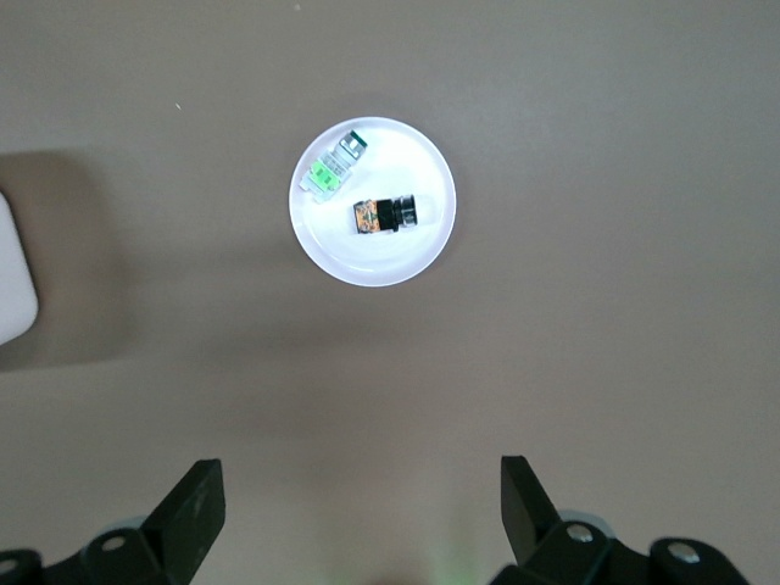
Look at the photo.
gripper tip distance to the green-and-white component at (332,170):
39 centimetres
